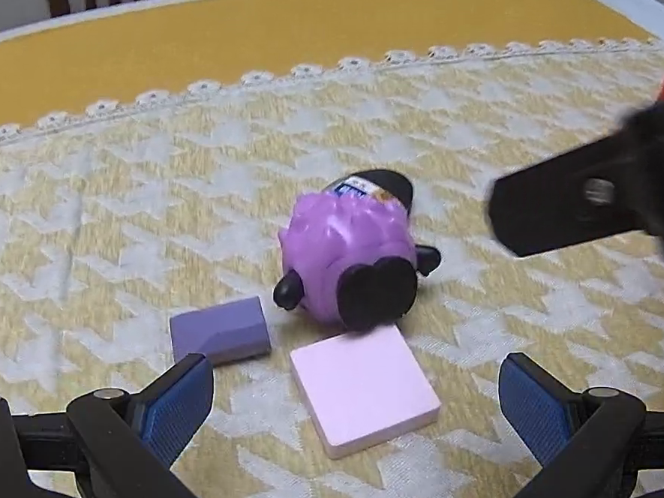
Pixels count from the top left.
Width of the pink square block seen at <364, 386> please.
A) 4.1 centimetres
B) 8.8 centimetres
A
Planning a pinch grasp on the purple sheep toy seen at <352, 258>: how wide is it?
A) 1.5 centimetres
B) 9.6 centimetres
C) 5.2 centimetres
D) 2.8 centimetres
C
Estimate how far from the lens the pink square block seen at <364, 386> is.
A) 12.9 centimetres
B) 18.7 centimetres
B
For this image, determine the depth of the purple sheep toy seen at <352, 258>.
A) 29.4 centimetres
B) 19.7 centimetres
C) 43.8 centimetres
B
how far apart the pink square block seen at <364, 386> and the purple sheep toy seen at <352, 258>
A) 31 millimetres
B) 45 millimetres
B
